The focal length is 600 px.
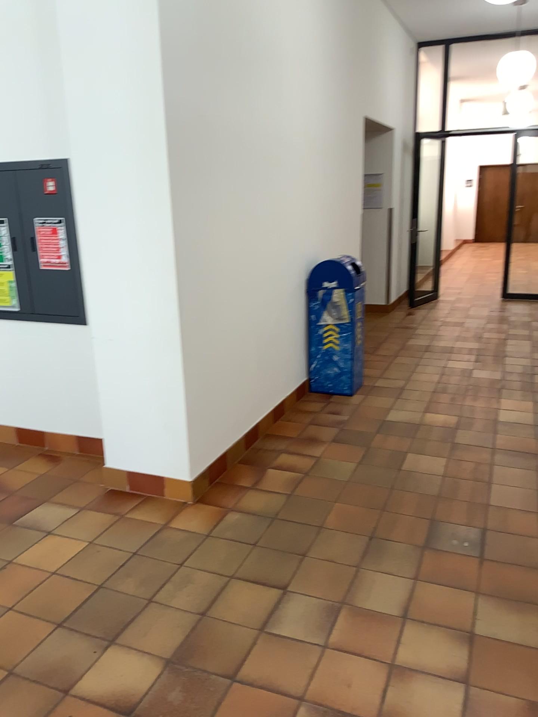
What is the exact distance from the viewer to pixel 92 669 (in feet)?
6.80

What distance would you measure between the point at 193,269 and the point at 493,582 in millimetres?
1976

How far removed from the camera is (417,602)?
2.36 metres

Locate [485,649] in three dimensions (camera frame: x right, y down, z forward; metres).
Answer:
(0.77, 1.06, 2.12)

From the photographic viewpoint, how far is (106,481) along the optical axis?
134 inches

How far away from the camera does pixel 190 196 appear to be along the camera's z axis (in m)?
2.94

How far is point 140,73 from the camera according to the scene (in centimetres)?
271

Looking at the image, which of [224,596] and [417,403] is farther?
[417,403]

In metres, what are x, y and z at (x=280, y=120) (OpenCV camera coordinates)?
(0.08, -1.51, 3.90)

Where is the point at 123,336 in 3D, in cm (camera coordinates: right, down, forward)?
(-76, -8, 314)

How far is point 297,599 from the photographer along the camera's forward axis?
7.88 feet

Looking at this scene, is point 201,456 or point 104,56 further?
point 201,456

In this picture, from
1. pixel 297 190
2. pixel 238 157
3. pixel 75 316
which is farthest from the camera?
pixel 297 190

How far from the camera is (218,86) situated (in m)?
3.09

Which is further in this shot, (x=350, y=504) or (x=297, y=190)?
(x=297, y=190)

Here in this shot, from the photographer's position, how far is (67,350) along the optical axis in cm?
377

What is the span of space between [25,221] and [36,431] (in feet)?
4.67

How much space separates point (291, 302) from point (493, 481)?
185 centimetres

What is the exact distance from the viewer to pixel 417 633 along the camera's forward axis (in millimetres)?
2199

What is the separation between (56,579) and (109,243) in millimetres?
1592

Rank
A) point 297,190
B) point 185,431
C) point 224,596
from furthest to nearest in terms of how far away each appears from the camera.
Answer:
point 297,190 > point 185,431 > point 224,596

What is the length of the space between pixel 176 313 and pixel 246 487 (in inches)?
41.7

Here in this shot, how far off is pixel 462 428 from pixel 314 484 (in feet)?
4.19
